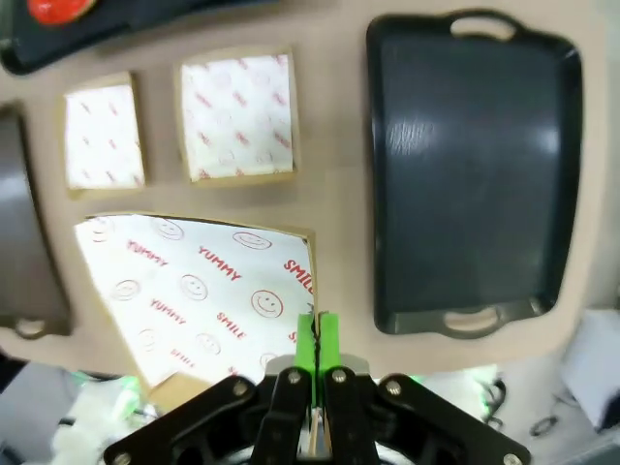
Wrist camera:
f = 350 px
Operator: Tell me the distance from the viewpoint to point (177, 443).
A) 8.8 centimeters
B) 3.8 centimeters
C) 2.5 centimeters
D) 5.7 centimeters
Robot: A
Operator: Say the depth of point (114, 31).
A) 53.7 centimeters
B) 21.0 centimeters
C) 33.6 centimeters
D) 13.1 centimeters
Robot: C
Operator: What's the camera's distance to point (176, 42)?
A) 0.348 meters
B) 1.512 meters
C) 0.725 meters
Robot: A
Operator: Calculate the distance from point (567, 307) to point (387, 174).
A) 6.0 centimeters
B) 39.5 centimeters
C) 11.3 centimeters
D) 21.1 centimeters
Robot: B
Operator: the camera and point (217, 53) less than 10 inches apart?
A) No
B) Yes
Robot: A
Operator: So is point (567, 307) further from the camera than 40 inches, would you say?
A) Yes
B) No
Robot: B
